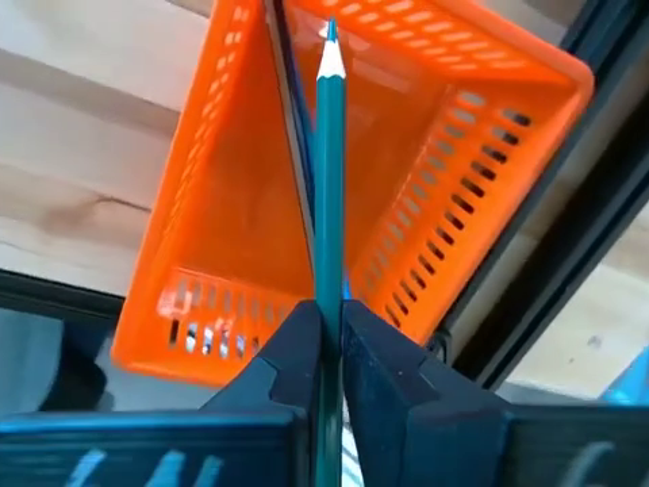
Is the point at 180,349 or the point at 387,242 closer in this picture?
the point at 180,349

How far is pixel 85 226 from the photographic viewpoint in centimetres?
18.4

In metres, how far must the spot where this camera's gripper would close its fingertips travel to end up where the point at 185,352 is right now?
0.091

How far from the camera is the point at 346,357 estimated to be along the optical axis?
0.298 feet

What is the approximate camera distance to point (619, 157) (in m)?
0.222

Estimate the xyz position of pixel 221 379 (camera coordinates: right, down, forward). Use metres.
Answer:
(-0.042, 0.055, 0.175)

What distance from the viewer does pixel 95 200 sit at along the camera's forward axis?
7.09 inches

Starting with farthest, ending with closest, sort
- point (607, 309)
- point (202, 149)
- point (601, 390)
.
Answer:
point (601, 390)
point (607, 309)
point (202, 149)

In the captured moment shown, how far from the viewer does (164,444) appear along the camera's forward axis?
1.35 inches

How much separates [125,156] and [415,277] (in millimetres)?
132

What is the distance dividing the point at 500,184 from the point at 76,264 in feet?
0.597

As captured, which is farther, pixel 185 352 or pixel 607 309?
pixel 607 309

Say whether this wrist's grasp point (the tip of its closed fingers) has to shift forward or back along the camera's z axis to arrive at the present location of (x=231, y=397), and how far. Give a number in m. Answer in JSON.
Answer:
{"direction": "back", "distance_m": 0.049}

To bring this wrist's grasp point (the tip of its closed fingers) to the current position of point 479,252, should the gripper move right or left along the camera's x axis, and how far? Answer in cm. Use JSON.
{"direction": "right", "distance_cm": 5.4}

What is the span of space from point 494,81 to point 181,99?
0.120m

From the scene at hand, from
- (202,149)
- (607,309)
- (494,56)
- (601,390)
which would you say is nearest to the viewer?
(494,56)

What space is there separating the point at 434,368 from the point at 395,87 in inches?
5.52

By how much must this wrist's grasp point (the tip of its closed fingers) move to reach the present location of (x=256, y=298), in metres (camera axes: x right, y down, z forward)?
(-0.036, 0.008, 0.104)

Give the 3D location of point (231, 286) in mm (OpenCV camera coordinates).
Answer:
(-45, 21, 211)

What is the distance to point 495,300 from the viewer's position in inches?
10.15

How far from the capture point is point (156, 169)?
0.588ft

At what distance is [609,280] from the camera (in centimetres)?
26.8

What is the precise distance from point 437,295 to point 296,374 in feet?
0.393

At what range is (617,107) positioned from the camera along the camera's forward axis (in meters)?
0.211

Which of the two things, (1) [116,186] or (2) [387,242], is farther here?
(2) [387,242]

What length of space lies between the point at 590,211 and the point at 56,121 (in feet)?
0.813

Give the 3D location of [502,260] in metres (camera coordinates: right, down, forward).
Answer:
(0.096, 0.009, 0.244)
